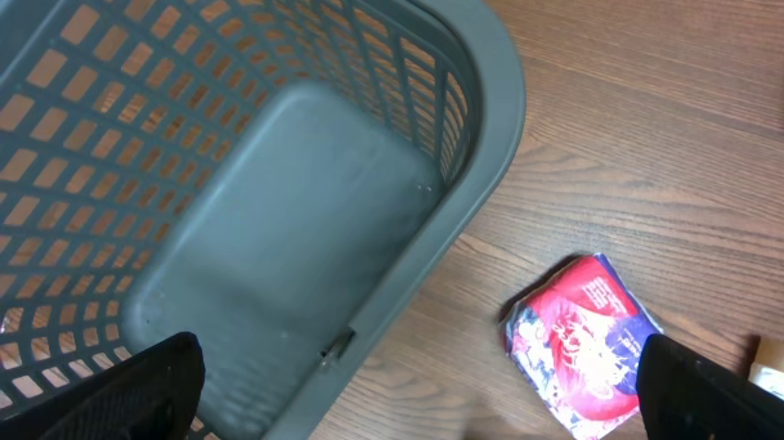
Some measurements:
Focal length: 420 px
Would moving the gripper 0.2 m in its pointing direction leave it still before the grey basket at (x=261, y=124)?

yes

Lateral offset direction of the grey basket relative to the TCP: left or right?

left

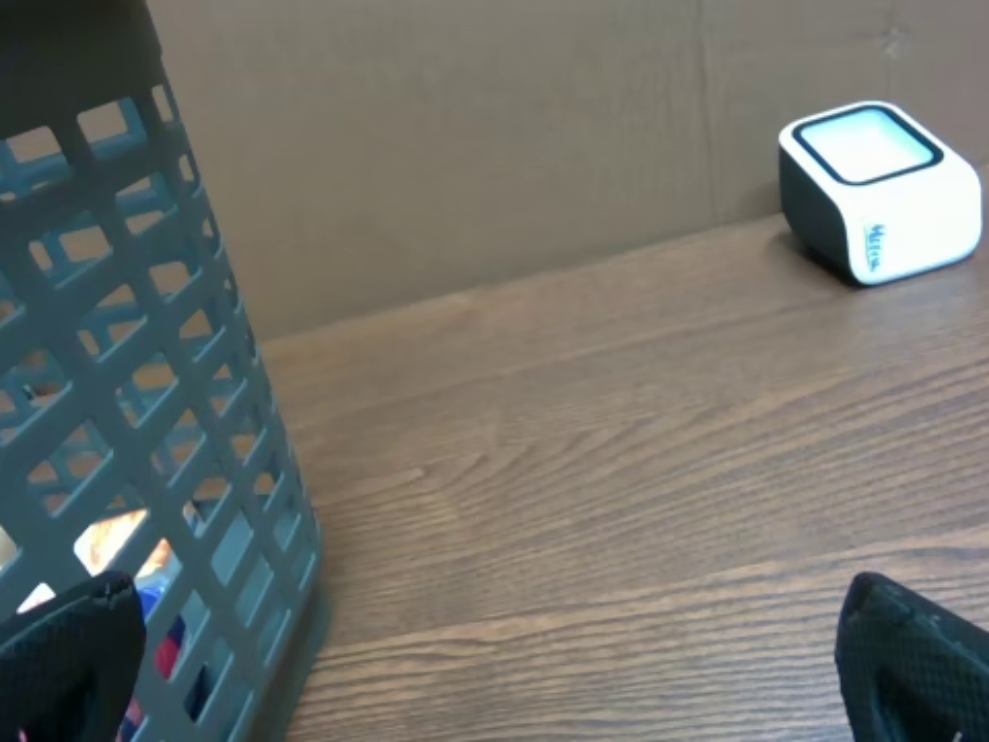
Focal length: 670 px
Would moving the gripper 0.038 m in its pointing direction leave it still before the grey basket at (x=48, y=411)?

yes

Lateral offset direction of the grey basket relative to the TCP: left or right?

left

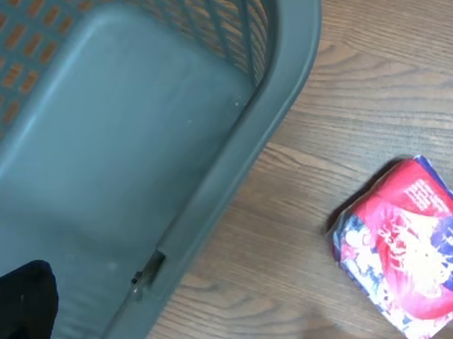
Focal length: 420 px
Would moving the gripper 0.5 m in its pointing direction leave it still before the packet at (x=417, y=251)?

no

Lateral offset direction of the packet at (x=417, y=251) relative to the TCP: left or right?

right

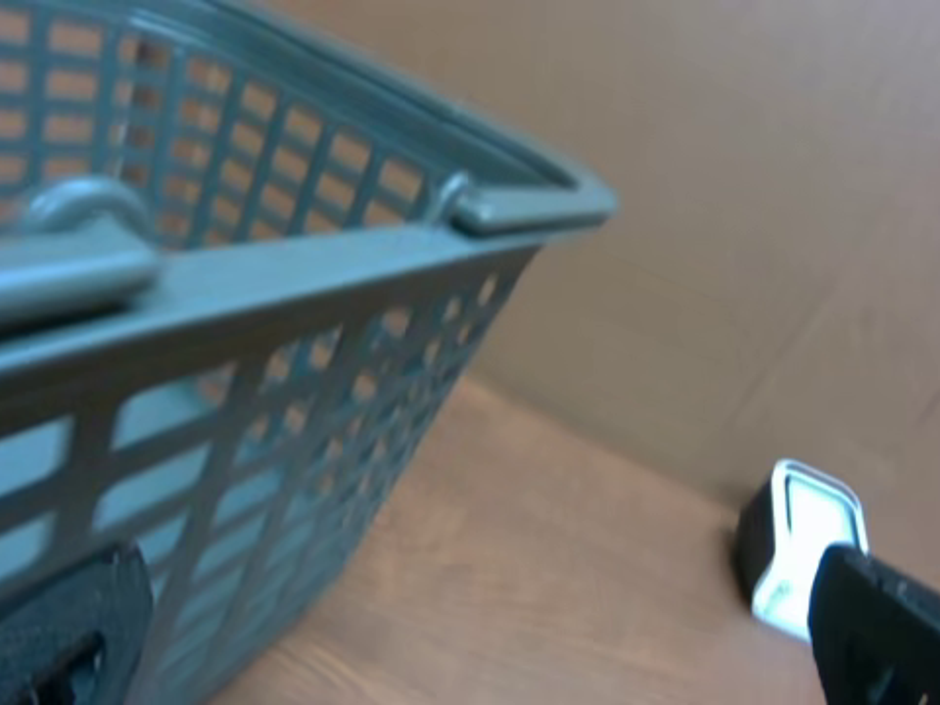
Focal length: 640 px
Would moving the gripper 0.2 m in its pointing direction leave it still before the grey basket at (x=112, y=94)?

yes

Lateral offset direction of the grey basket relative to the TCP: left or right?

left

